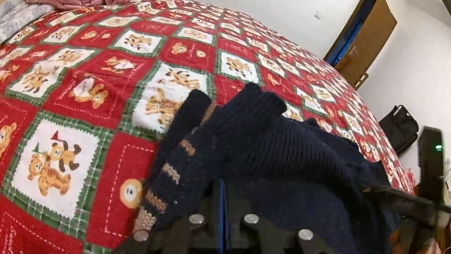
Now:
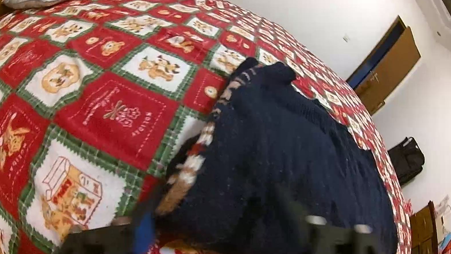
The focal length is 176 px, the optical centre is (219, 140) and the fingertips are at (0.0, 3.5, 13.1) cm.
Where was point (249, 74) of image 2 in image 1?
[191, 147]
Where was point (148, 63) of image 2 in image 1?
[39, 160]
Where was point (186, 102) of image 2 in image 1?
[92, 236]
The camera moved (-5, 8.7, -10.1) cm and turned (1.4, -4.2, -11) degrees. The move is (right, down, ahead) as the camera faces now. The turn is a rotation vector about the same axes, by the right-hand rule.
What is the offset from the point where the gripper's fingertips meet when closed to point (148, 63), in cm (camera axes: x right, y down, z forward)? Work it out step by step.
Same point in image 1: (39, 160)
Lens distortion: too large to triangulate
Estimated depth: about 19.5 cm
Right of the camera: about -8.9 cm
Down from the camera: about -9.6 cm
From the fingertips = (right, down, depth) - fingertips = (-8.9, -9.6, 19.5) - (0.0, 3.5, 13.1) = (-8.9, -13.1, 6.4) cm
If I closed now, would that point be between the fingertips? no
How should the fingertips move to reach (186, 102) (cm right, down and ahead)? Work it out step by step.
Same point in image 1: (92, 236)
Lens distortion: too large to triangulate
Estimated depth: about 18.3 cm
Right of the camera = (x - centre x) * depth / focal length = (186 - 219) * 18.3 / 176 = -3.4 cm
Down from the camera = (y - centre y) * depth / focal length = (102 - 140) * 18.3 / 176 = -4.0 cm
From the fingertips = (right, down, depth) - fingertips = (-3.4, -4.0, 18.3) - (0.0, 3.5, 13.1) = (-3.4, -7.5, 5.2) cm
If I closed now, would that point be between the fingertips? no
